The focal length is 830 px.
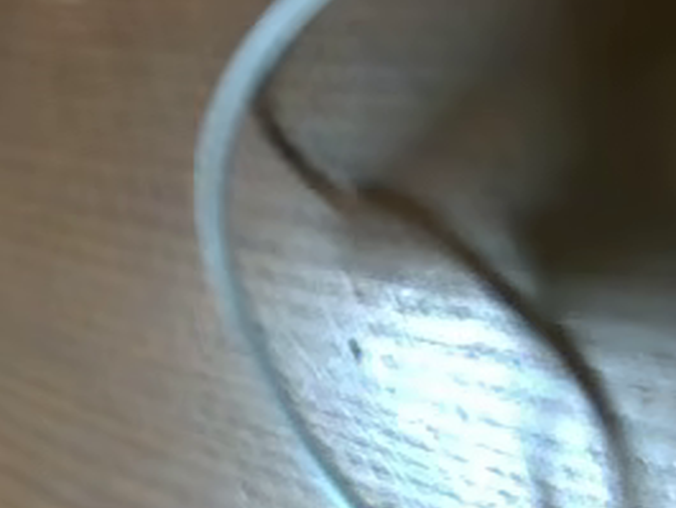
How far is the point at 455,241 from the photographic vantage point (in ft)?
0.39

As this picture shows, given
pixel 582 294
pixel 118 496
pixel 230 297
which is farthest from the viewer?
pixel 118 496

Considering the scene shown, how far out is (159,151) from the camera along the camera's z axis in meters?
0.13

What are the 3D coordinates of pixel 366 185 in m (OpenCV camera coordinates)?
(0.003, -0.009, 0.120)

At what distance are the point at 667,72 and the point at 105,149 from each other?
8.1 cm

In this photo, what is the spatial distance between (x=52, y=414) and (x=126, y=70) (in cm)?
7.4

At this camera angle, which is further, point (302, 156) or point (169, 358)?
point (169, 358)

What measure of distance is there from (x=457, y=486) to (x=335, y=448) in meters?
0.02

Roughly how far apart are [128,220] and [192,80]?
0.03 metres

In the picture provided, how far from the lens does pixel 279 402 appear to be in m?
0.14

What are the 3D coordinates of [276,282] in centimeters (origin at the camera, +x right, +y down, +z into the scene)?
(-1.0, 0.4, 13.0)

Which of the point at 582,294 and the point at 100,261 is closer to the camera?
the point at 582,294

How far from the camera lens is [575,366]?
4.61 inches

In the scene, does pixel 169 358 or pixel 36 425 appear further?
pixel 36 425

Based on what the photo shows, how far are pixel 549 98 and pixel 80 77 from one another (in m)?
0.07

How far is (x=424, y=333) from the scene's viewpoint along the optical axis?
0.406 feet

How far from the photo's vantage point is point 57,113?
0.446 feet

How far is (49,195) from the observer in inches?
5.59

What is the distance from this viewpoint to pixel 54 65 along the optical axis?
0.436ft

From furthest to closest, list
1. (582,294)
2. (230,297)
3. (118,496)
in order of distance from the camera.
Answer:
1. (118,496)
2. (230,297)
3. (582,294)

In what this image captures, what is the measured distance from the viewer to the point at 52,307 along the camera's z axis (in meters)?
0.15

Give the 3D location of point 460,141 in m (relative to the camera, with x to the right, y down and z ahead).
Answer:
(0.015, -0.014, 0.113)
